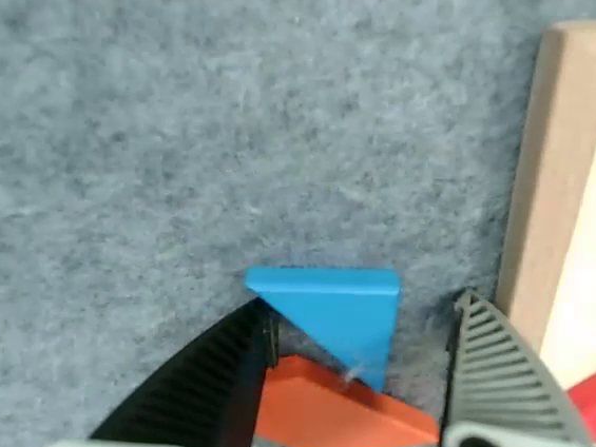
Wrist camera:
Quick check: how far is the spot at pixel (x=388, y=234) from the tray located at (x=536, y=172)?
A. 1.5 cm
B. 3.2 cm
B.
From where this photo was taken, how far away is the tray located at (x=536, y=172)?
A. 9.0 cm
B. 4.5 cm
A.
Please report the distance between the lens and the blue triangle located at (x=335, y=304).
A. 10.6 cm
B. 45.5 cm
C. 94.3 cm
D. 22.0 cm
A.
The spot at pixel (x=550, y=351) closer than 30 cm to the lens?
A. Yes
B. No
A.
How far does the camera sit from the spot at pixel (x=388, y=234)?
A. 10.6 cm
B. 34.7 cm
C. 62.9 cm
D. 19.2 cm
A.
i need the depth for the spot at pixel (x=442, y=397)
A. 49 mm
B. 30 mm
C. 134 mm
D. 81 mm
C.
